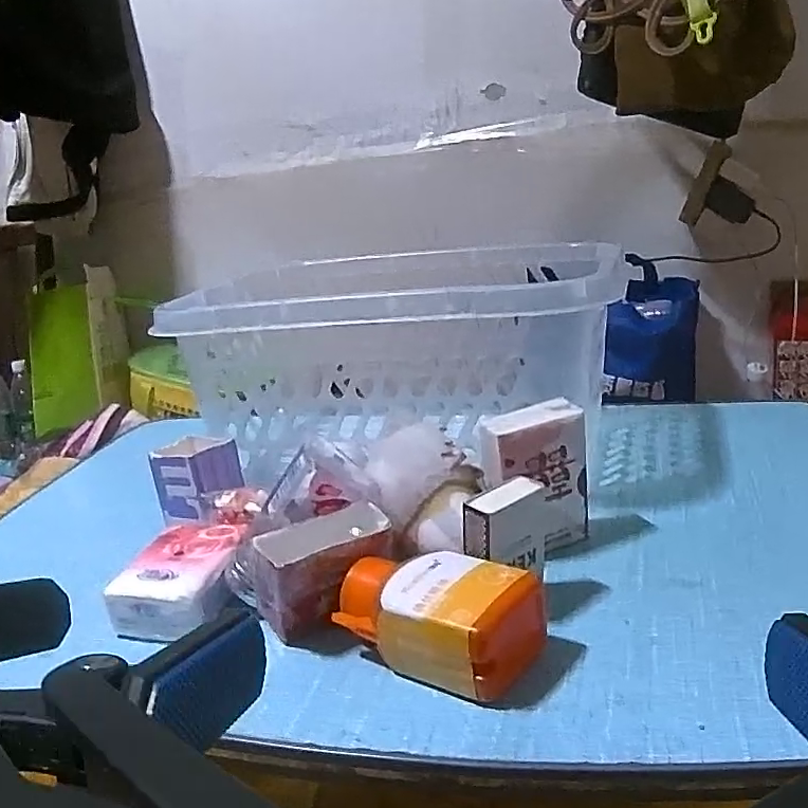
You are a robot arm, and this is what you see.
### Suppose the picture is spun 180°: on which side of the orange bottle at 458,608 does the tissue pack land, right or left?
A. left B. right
B

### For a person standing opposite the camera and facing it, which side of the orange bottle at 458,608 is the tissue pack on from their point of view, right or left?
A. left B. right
B

